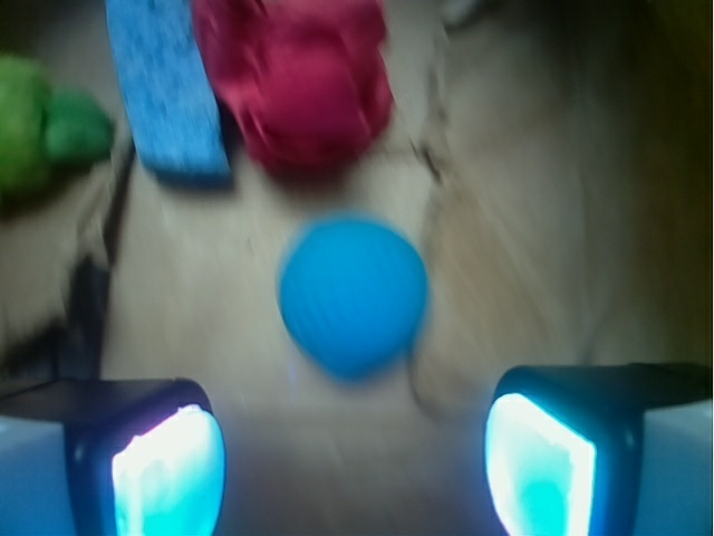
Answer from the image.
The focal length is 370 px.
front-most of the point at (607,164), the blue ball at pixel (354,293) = blue ball at pixel (354,293)
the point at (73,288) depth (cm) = 10.4
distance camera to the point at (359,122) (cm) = 8.8
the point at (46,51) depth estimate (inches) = 4.8
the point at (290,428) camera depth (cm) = 11.3
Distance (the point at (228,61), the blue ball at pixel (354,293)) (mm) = 68
